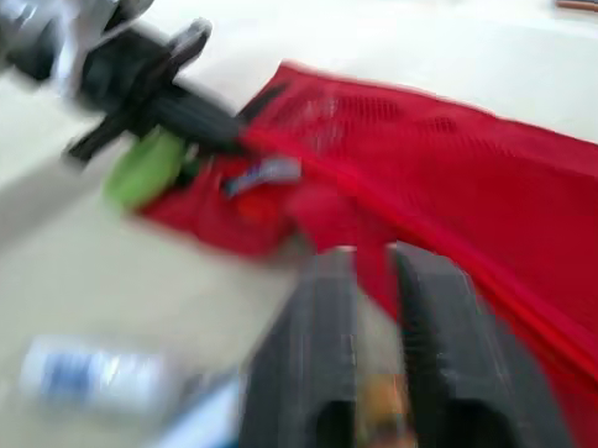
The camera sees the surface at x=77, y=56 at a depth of 0.263m.
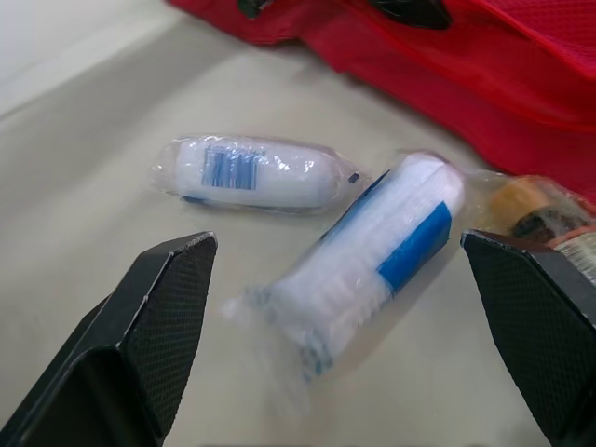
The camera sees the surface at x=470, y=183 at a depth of 0.152m.
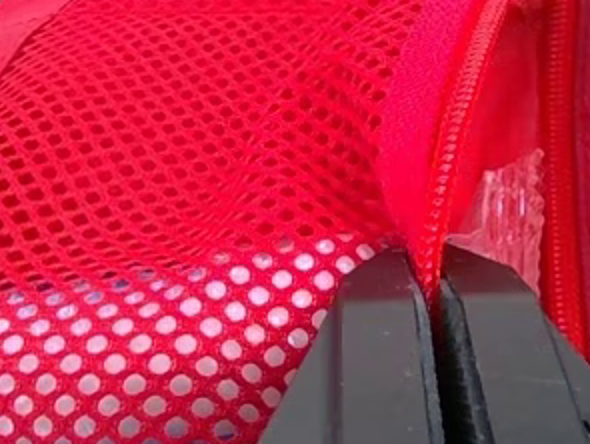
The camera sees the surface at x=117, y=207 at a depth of 0.122m.
